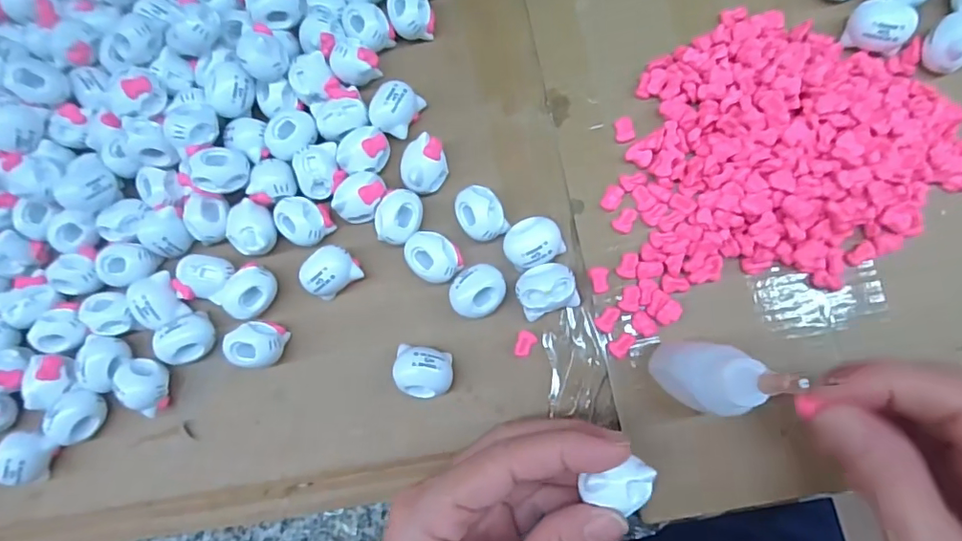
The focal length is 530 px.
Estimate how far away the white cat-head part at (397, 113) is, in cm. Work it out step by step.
Opposite edges: (409, 85), (381, 130)
Actual span ≈ 2.6 cm
Apparent span = √((409 − 381)² + (130 − 85)²) = 53 px
Depth = focal length × actual span / apparent span = 530 × 2.6 / 53 = 26.0 cm
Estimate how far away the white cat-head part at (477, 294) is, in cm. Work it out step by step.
Opposite edges: (448, 291), (506, 291)
Actual span ≈ 2.6 cm
Apparent span = 506 − 448 = 58 px
Depth = focal length × actual span / apparent span = 530 × 2.6 / 58 = 23.8 cm
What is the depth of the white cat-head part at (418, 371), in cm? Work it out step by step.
Opposite edges: (391, 372), (453, 371)
Actual span ≈ 2.8 cm
Apparent span = √((453 − 391)² + (372 − 371)²) = 62 px
Depth = focal length × actual span / apparent span = 530 × 2.8 / 62 = 23.9 cm
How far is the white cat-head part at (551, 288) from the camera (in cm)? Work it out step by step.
Opposite edges: (516, 296), (575, 276)
Actual span ≈ 2.7 cm
Apparent span = √((575 − 516)² + (296 − 276)²) = 62 px
Depth = focal length × actual span / apparent span = 530 × 2.7 / 62 = 23.1 cm
